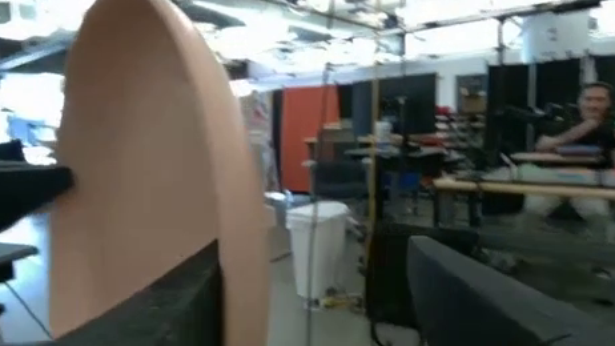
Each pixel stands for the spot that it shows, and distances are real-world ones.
point-to-point distance pixel (181, 206)–pixel (393, 286) ... 2.4 meters
viewer distance to pixel (418, 109) ... 3.0 meters
Distance (pixel (349, 313), pixel (418, 109)) ... 1.4 meters
pixel (354, 7) distance from viewpoint ... 5.0 meters
pixel (535, 234) camera range ... 2.6 meters
pixel (349, 313) depth estimate ... 2.7 meters
